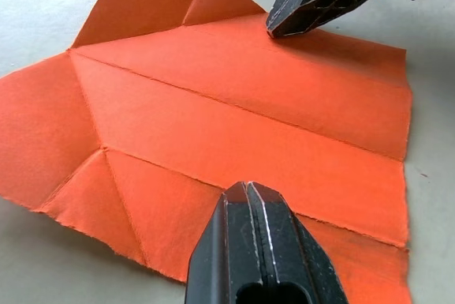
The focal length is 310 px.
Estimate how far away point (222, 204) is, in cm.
7.4
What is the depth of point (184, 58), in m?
0.134
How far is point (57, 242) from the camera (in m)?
0.090
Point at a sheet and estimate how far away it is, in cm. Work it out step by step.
Location: (230, 118)
Edges: (15, 71), (406, 198)
Apparent span = √((406 - 15)² + (198 - 71)²) = 411 px
Actual span ≈ 14.4 cm
Distance = focal length × actual span / apparent span = 310 × 14.4 / 411 = 10.9 cm
